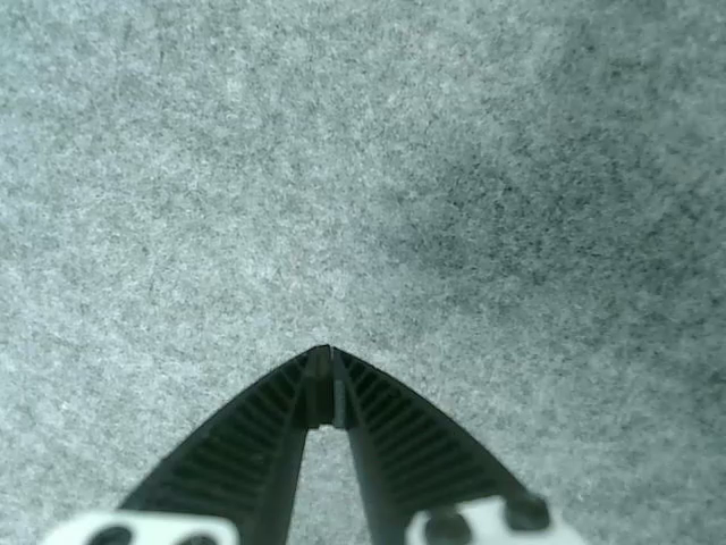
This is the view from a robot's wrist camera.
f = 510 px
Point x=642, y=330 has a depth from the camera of 16.8 centimetres.
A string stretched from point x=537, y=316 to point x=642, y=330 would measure 3.5 centimetres.
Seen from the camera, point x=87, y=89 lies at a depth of 15.6 centimetres.
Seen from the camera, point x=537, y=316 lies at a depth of 16.7 centimetres.
